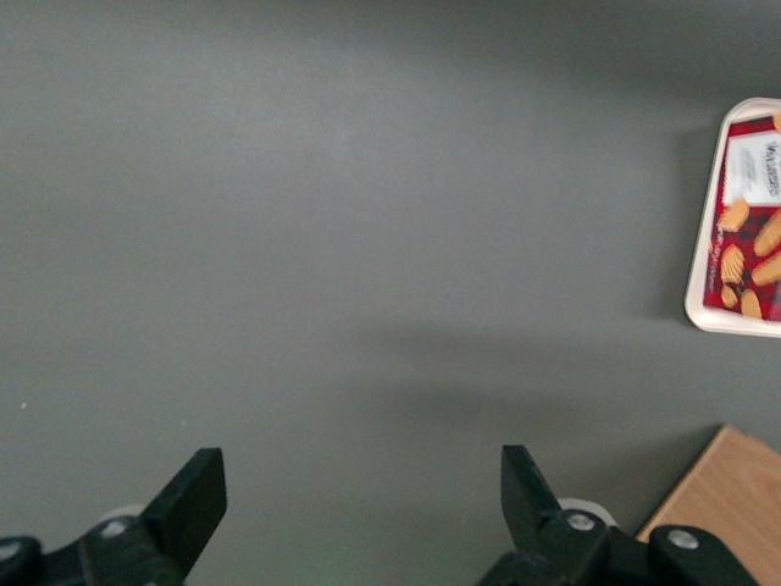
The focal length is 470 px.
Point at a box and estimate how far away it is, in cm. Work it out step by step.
Location: (749, 214)
Endpoints: (732, 109), (732, 333)
Size in the image = 333 - 109 = 224 px
Actual size ≈ 26.5 cm
Distance = focal length * actual size / size in the image = 470 * 26.5 / 224 = 55.6 cm
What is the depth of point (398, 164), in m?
0.546
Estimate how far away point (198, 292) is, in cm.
57.6
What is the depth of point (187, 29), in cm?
52.0
